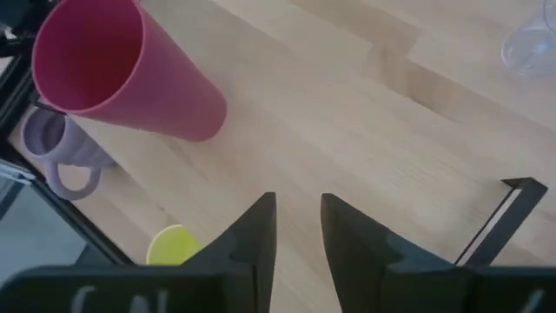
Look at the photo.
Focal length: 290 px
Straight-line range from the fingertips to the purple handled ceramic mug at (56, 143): 0.425 m.
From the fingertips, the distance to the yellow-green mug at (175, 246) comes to 0.295 m.
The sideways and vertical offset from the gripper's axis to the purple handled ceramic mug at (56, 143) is 0.314 m to the left and 0.065 m down.
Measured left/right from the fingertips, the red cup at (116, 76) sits 0.125 m to the left.
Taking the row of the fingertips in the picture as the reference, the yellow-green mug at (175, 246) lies below it.
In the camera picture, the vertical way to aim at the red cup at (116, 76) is up.
